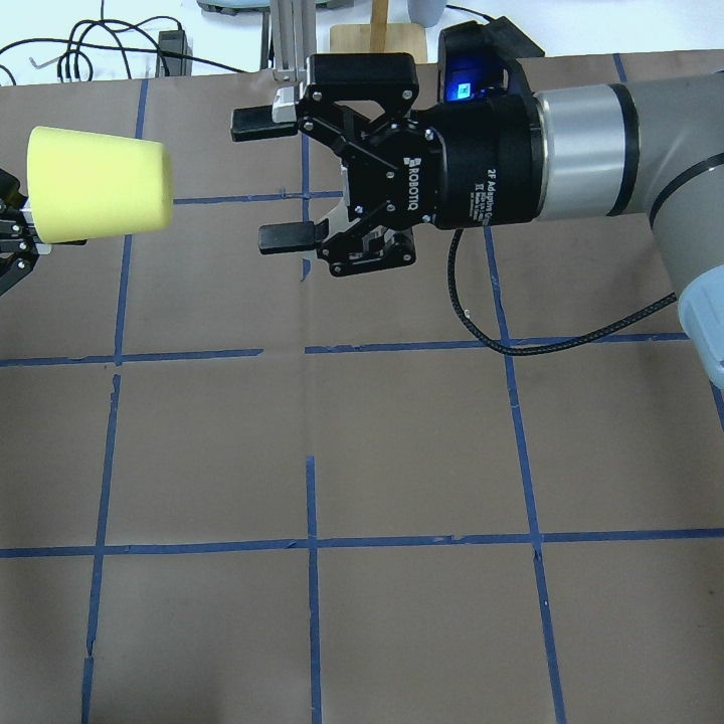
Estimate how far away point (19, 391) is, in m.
0.881
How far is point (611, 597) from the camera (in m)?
0.745
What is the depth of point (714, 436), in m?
0.809
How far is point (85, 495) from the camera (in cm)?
82.4
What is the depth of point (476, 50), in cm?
43.7
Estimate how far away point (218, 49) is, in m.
1.217
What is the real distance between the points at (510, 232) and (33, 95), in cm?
75.0
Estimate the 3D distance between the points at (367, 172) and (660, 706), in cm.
63.0
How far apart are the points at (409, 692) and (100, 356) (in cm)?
53.3
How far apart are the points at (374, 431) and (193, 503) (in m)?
0.227
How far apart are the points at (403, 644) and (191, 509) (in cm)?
27.4
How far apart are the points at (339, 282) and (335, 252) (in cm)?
45.0
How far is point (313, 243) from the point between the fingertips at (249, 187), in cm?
5.7
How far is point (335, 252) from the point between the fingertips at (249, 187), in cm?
7.2
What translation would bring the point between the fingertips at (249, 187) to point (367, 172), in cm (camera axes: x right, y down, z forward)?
7.1, -0.1, -3.2
